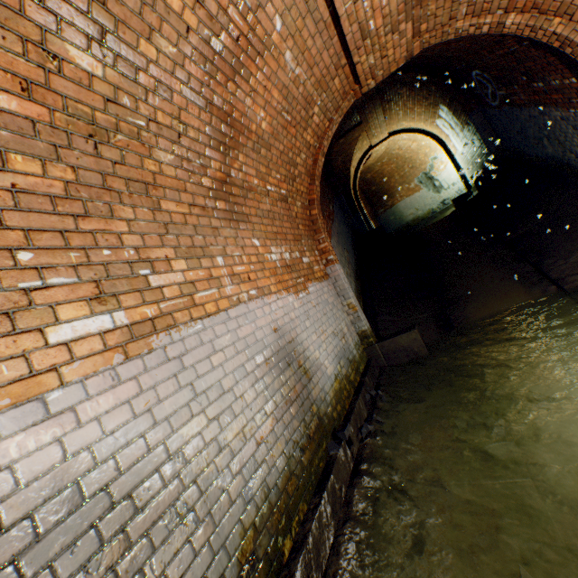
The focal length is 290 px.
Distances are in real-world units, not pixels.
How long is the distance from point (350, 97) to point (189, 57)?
10.9 ft

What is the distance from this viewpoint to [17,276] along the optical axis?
125 centimetres

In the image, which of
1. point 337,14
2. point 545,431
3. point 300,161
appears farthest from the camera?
point 300,161

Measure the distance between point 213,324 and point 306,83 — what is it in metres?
3.43

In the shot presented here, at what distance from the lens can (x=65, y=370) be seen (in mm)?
1277

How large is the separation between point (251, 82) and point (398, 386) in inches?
171

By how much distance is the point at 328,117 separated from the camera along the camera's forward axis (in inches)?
187

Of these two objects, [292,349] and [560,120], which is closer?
[292,349]

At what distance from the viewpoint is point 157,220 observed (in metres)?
2.06

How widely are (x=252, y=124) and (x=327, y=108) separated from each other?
1947mm

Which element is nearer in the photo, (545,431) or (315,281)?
(545,431)

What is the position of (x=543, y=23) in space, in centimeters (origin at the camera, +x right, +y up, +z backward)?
(324, 338, -368)

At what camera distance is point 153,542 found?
129 centimetres

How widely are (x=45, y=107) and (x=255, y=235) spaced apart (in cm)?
203

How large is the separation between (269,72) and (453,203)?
40.5 ft

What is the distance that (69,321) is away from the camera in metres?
1.36

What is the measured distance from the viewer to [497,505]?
216cm

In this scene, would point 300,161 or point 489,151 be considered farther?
point 489,151

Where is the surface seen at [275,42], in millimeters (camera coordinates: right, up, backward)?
(-134, 2523, -2963)

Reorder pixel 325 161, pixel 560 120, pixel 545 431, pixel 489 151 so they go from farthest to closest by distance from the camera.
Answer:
pixel 325 161, pixel 489 151, pixel 560 120, pixel 545 431

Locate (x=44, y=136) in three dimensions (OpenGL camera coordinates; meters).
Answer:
(-1.25, 0.78, -1.48)

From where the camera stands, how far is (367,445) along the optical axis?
305 cm

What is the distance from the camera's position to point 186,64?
2.25 m
